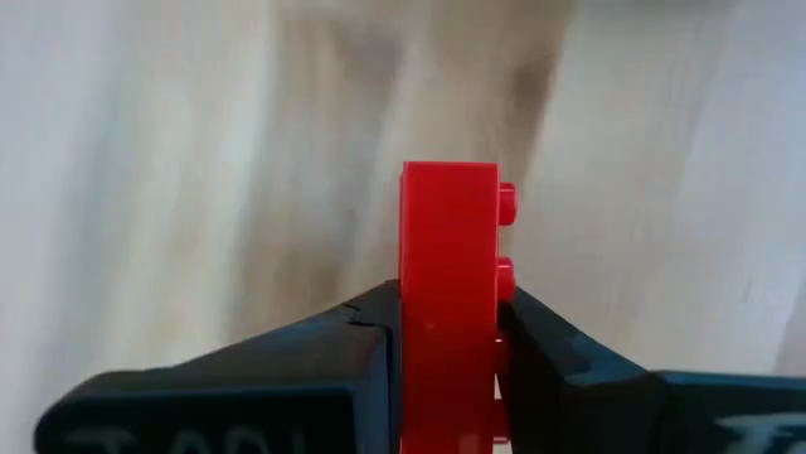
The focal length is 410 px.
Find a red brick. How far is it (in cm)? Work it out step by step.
Position in the image: (450, 296)
Edge pixels: (400, 307), (497, 309)
Size in the image = sqrt((497 - 400)**2 + (309 - 307)**2) = 97 px
True size ~ 2.0 cm
Distance from the camera = focal length * true size / size in the image = 410 * 2.0 / 97 = 8.5 cm
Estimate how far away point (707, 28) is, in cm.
11.9
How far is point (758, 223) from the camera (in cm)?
12.0
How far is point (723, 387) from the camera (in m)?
0.035
